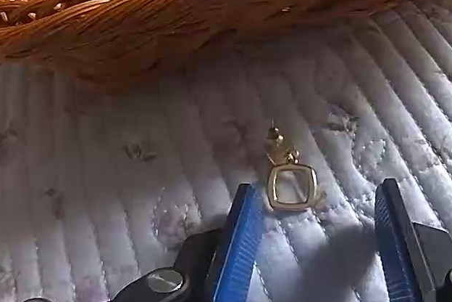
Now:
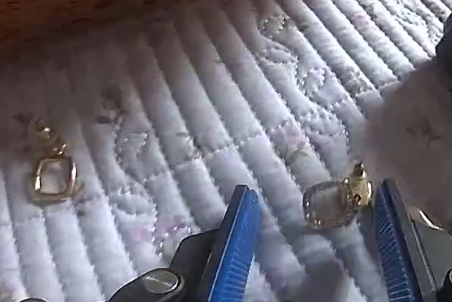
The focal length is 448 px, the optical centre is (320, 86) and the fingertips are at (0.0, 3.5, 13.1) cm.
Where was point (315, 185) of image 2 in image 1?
out of view
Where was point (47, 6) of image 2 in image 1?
[267, 12]
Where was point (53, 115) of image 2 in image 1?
[277, 121]
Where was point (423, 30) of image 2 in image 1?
out of view
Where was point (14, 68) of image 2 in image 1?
[212, 69]
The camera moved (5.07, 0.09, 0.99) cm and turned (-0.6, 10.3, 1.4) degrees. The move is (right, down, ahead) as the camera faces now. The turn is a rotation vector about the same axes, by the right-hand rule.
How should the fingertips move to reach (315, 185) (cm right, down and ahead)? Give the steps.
In image 1: out of view, so can't triangulate
Depth: about 13.4 cm
Right of the camera = (x - centre x) * depth / focal length = (315 - 320) * 13.4 / 448 = -0.1 cm
Down from the camera = (y - centre y) * depth / focal length = (185 - 86) * 13.4 / 448 = 3.0 cm
From the fingertips = (right, down, depth) - fingertips = (-0.1, 3.0, 13.4) - (0.0, 3.5, 13.1) = (-0.1, -0.5, 0.3) cm
Would the fingertips close on that exact spot? yes
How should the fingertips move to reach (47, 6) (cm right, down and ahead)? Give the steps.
In image 1: (267, 12)
Lens distortion: too large to triangulate
Depth: about 12.6 cm
Right of the camera: about -9.0 cm
Down from the camera: about -2.7 cm
From the fingertips = (right, down, depth) - fingertips = (-9.0, -2.7, 12.6) - (0.0, 3.5, 13.1) = (-9.0, -6.2, -0.5) cm
Would the fingertips close on that exact spot? no
